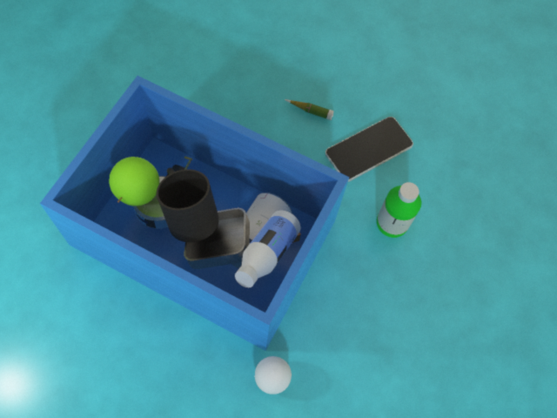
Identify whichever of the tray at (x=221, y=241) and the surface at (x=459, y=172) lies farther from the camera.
The surface at (x=459, y=172).
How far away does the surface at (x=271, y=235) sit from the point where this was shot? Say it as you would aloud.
Ninety-five centimetres.
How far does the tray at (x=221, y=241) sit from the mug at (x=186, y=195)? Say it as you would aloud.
Nine centimetres.
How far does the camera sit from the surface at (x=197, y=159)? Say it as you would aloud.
One hundred sixteen centimetres.
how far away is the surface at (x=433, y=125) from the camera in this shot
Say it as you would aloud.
One hundred twenty-two centimetres.
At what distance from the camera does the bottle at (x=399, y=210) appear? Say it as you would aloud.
One hundred three centimetres.
